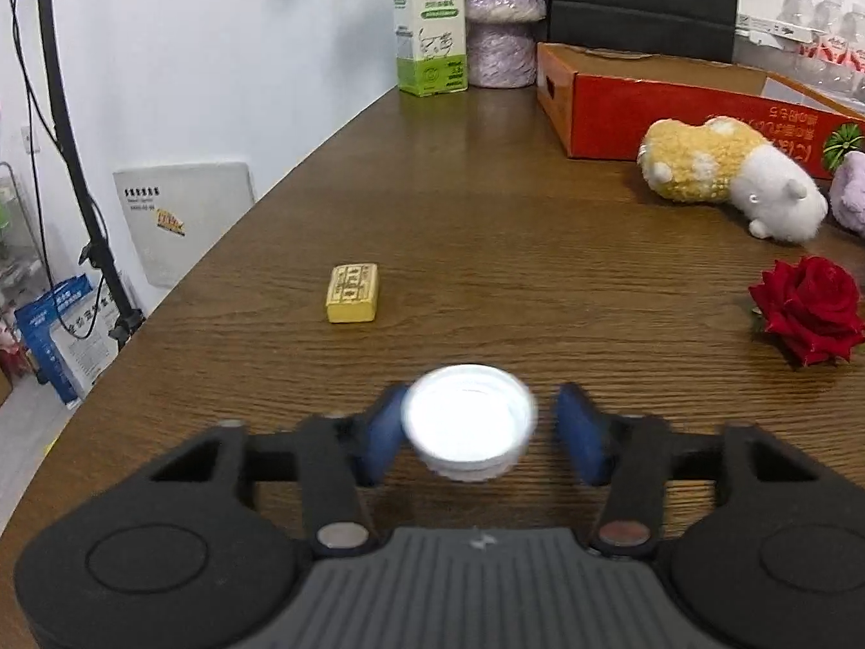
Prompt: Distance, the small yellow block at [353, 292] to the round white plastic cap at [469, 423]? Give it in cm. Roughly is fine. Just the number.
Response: 10

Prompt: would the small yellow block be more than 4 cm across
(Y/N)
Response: N

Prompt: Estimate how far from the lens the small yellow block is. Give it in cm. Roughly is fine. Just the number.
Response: 21

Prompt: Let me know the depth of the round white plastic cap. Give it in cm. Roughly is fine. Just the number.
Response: 13

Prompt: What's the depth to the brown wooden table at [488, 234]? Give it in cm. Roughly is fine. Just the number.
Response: 28

